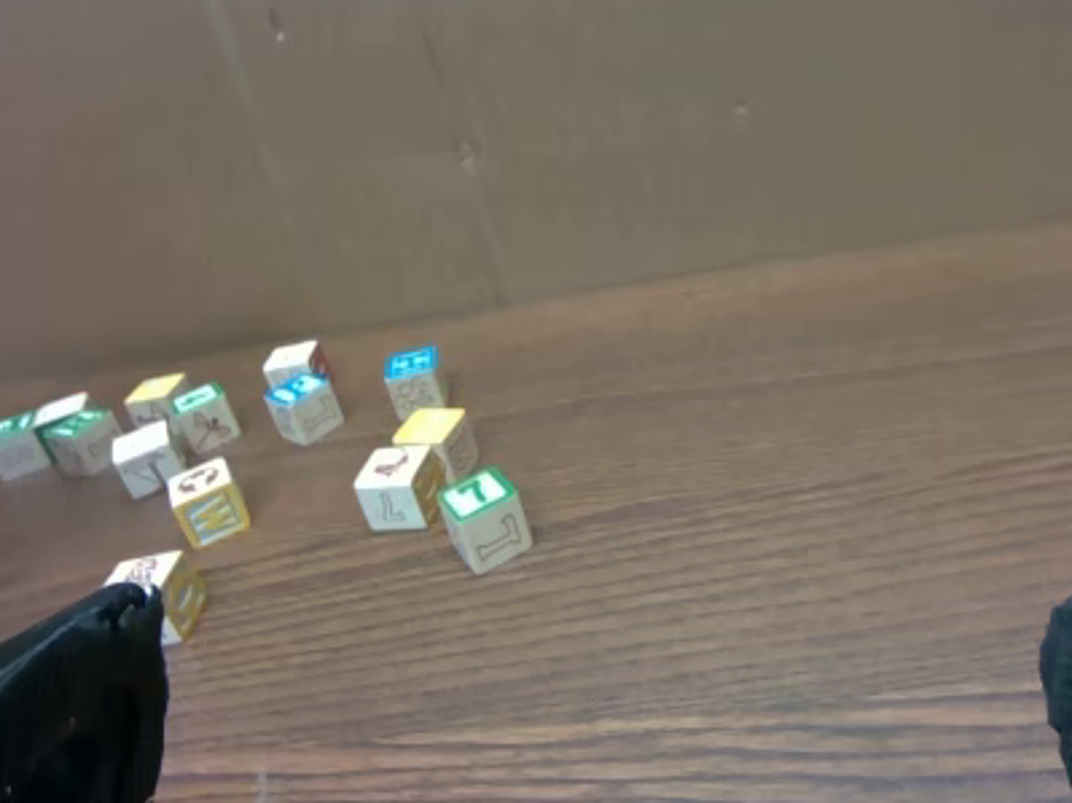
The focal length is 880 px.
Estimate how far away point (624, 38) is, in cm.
56.6
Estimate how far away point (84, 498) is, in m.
0.523
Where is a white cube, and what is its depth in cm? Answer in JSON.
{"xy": [143, 455], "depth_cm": 49.6}
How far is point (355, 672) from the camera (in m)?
0.349
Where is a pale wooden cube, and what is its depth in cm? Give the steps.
Position in the image: (157, 565)
Edges: (136, 560), (195, 622)
Span in pixels = √((195 − 136)² + (622 − 560)²) = 86 px
True span ≈ 3.9 cm
Distance = focal length × true span ÷ span in pixels = 880 × 3.9 ÷ 86 = 39.9 cm
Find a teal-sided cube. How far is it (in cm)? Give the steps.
Position in the image: (479, 503)
Edges: (466, 479), (505, 558)
Span in pixels = √((505 − 466)² + (558 − 479)²) = 88 px
True span ≈ 4.0 cm
Distance = focal length × true span ÷ span in pixels = 880 × 4.0 ÷ 88 = 40.0 cm
